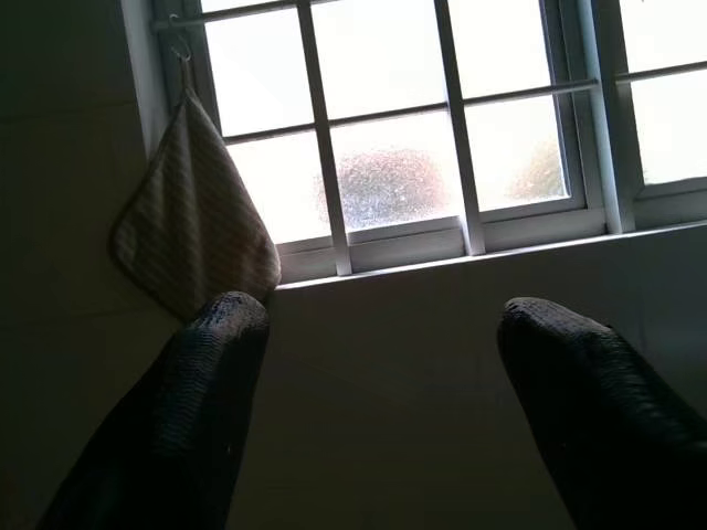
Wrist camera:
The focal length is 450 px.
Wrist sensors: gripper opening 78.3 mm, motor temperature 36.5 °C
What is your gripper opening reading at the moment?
78.3 mm
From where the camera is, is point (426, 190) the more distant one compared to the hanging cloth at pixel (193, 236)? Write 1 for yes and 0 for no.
1
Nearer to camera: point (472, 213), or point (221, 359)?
point (221, 359)
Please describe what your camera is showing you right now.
I'm looking up at a bright window with bars across it, set in a dim wall. A striped cloth hangs from a hook at the left side of the window, and blurry bush-like shapes show through the glass. My two dark gripper fingers reach up from the bottom of the view, spread apart with nothing between them.
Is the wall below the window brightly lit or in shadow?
In shadow
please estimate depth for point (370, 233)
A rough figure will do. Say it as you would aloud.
six hundred fifteen millimetres
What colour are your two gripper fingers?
Black
